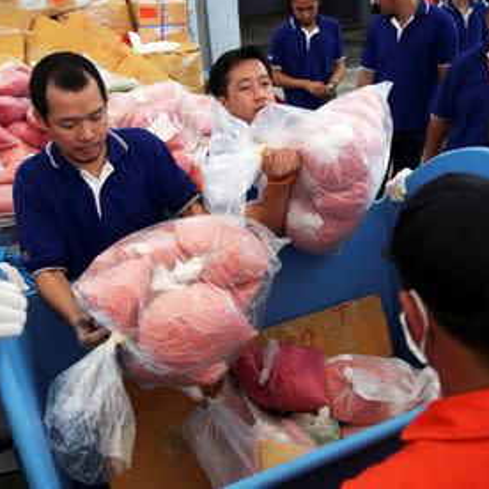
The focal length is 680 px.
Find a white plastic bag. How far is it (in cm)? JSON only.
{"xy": [376, 388], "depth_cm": 160.2}
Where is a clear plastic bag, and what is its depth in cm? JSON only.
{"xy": [183, 294], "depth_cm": 128.3}
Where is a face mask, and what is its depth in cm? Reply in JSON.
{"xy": [424, 332], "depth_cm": 92.9}
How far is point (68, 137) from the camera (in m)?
1.562
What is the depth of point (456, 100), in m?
2.462
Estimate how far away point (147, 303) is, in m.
1.312
